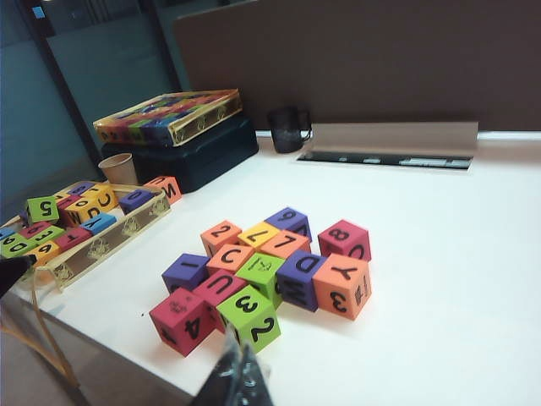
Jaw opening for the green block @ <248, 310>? 4.9 cm
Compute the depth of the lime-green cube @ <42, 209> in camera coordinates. 80.6 cm
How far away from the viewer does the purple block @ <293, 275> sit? 47.6 cm
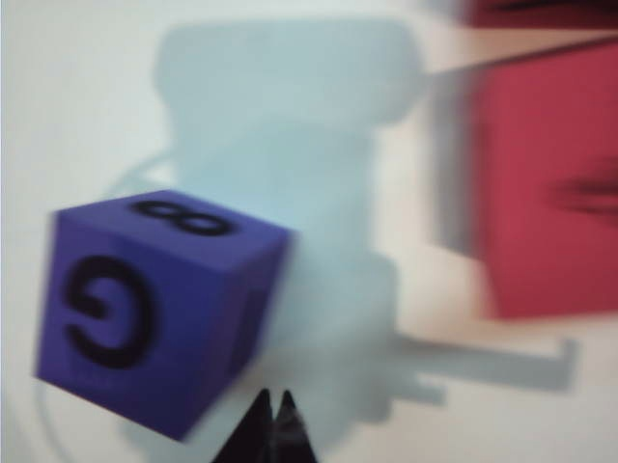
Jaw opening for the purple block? 6.8 cm
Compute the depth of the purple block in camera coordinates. 11.1 cm
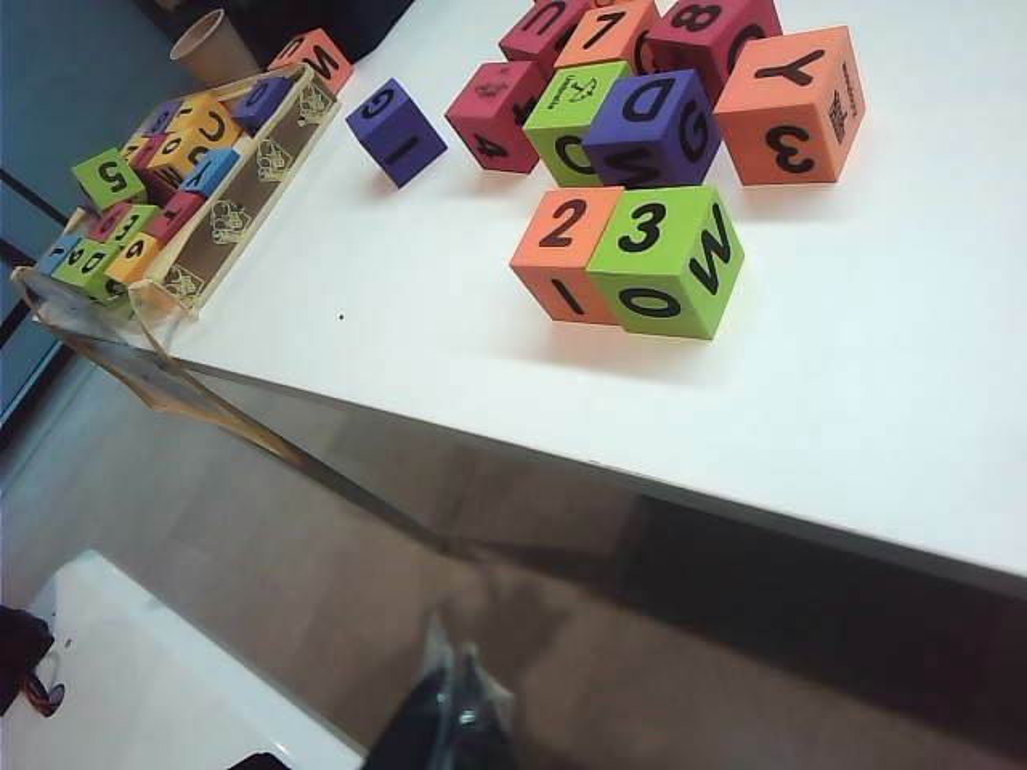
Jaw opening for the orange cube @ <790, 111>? 7.5 cm
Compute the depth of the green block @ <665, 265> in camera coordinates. 32.1 cm
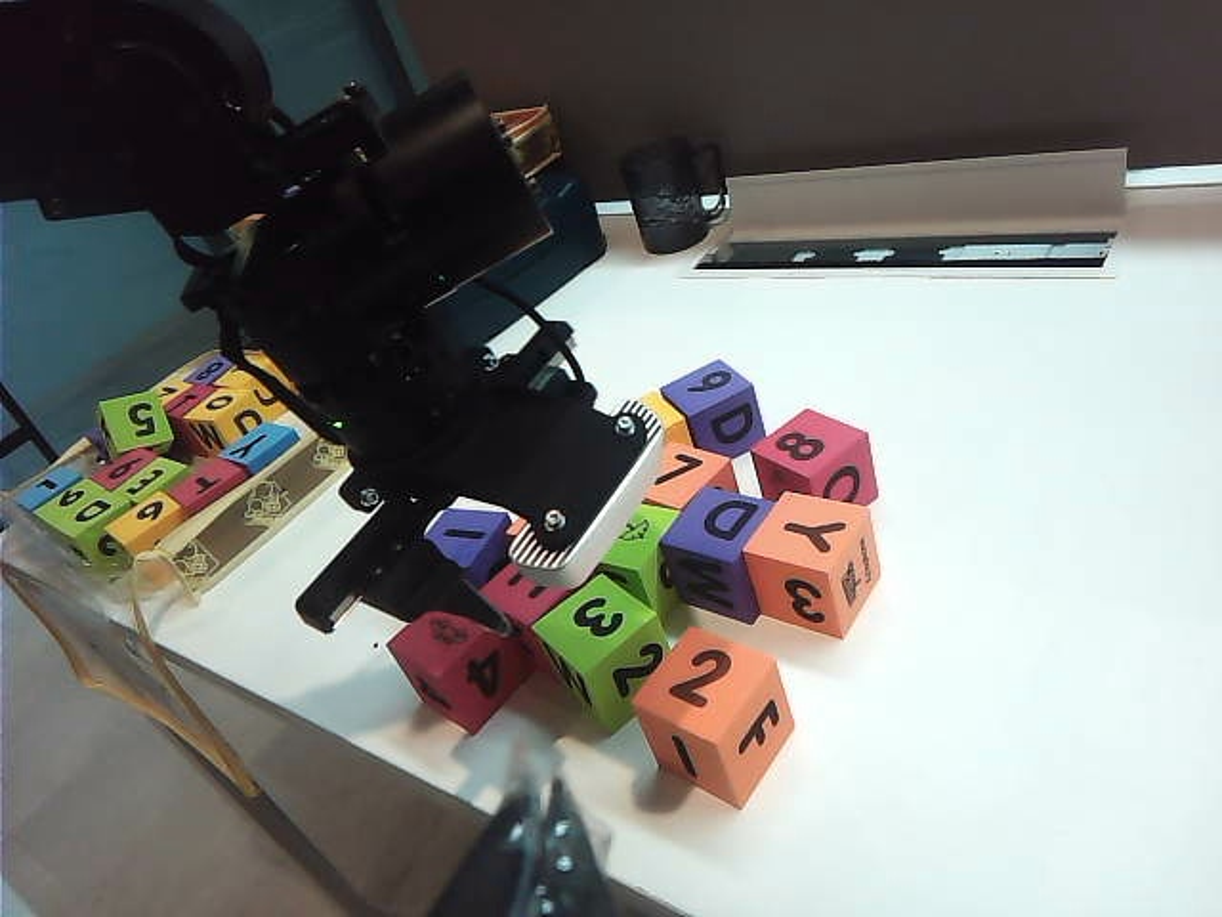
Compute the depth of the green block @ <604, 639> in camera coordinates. 44.1 cm
